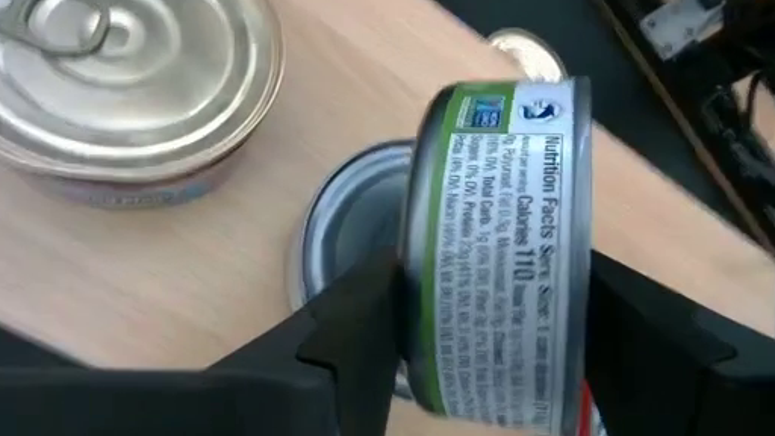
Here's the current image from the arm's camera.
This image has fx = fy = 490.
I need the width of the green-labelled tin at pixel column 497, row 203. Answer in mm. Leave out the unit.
33
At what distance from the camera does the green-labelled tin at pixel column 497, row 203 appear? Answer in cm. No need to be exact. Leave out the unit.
9
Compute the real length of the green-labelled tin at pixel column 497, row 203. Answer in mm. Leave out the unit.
69
